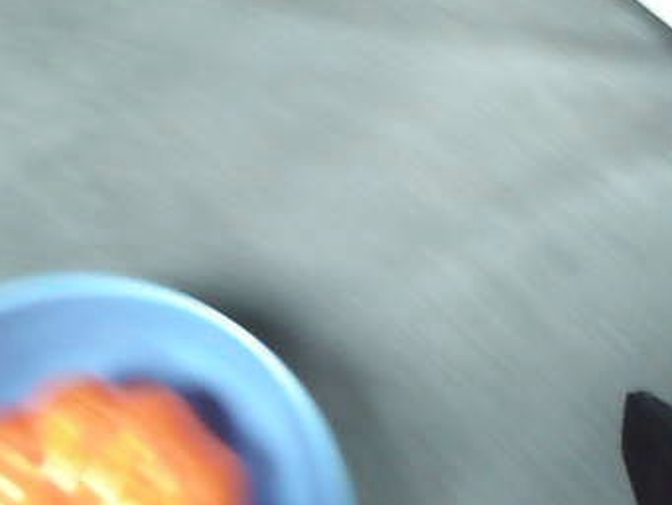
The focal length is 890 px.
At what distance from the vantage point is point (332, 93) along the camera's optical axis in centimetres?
30.6

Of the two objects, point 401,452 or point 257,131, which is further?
point 257,131

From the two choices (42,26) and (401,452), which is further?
(42,26)

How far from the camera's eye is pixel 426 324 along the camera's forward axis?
0.948 ft

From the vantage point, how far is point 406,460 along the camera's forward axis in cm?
27.8

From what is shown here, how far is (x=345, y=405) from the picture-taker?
0.921 feet

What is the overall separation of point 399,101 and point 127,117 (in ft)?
0.307

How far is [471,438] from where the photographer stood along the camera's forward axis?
28.2cm

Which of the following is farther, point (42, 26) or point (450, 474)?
point (42, 26)

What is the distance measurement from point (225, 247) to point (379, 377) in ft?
0.212

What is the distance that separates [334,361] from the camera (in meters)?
0.283

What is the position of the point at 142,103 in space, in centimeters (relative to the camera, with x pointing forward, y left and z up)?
(29.8, 6.6, 5.1)

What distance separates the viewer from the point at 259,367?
232 mm

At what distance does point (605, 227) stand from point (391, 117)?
81 millimetres

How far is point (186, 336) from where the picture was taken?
0.250 meters

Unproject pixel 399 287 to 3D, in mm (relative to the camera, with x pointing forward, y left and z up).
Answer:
(291, -21, -11)

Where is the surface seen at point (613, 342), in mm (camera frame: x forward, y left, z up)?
(293, -89, -29)

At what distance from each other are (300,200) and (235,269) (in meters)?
0.032

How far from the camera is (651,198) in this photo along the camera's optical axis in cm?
30.7

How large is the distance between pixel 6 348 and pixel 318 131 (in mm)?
123

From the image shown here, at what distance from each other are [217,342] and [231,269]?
0.051 metres
